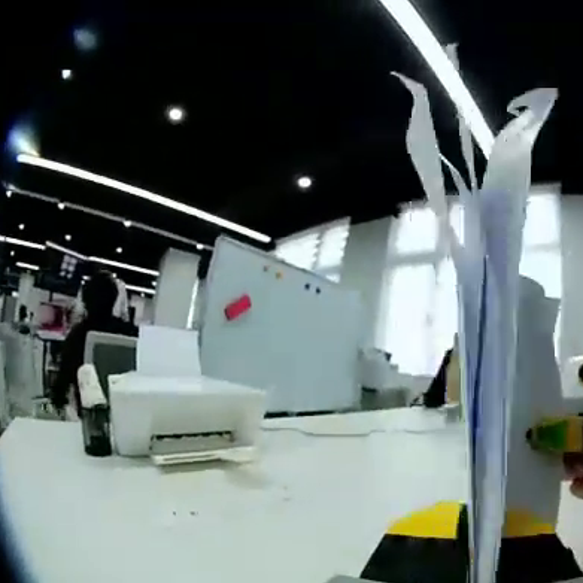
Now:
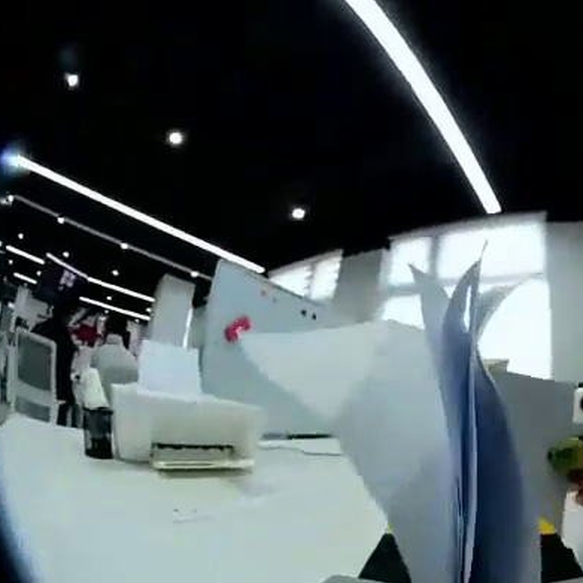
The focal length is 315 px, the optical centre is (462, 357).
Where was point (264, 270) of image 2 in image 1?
[270, 239]
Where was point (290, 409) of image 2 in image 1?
[292, 388]
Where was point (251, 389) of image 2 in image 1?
[253, 368]
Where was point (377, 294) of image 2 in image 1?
[386, 263]
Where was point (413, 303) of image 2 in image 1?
[422, 274]
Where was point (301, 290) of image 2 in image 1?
[309, 258]
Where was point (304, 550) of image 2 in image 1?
[303, 555]
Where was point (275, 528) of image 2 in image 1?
[274, 528]
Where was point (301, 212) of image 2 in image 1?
[307, 181]
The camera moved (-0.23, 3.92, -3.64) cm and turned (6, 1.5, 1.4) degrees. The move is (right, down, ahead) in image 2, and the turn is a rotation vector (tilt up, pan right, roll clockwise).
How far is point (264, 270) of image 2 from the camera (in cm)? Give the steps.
Match in image 1: (270, 239)
Lens distortion: too large to triangulate
Depth ≈ 404.8 cm
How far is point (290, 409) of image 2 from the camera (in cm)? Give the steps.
Match in image 1: (292, 388)
Lens distortion: too large to triangulate
Depth ≈ 117.4 cm
